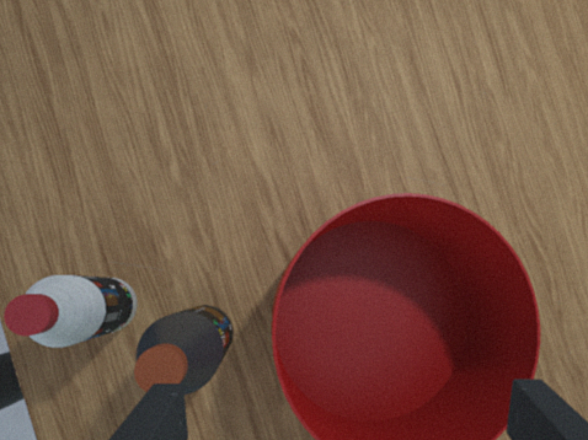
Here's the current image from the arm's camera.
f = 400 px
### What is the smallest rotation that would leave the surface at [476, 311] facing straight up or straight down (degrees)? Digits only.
88

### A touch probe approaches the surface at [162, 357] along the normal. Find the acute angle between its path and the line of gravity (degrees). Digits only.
0

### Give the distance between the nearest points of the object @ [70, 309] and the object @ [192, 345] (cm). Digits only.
4.5

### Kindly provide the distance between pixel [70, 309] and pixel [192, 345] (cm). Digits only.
11.0

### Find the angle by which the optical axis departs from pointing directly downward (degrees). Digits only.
10

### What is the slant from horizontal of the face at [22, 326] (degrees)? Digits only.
0

